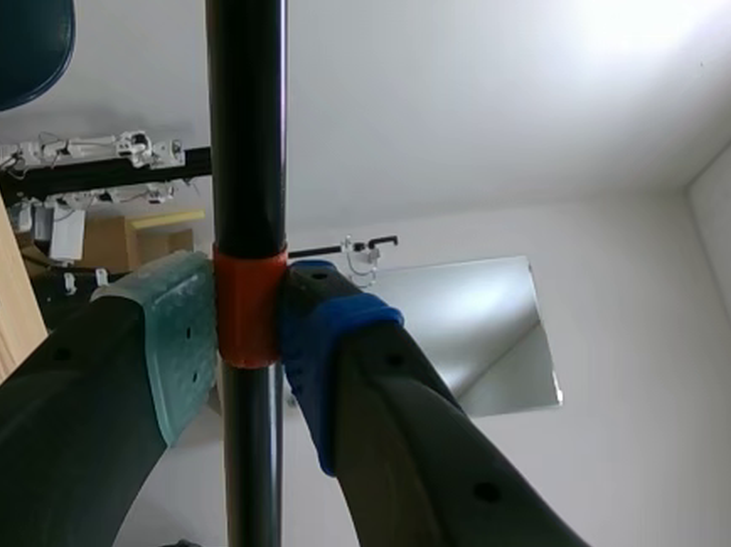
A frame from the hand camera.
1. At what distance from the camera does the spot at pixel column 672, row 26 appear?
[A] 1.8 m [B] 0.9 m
A
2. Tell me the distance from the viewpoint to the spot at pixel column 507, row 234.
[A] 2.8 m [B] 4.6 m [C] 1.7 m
A
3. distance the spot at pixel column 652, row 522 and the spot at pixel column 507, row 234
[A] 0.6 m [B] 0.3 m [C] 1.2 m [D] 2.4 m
C
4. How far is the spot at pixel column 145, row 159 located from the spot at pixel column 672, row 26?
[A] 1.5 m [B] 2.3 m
A
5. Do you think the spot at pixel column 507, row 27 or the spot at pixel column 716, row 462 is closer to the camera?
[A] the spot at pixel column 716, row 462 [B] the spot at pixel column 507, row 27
B
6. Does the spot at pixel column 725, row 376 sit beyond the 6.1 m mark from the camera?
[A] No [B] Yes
A
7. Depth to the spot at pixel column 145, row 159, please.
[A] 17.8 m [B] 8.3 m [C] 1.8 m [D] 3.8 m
C
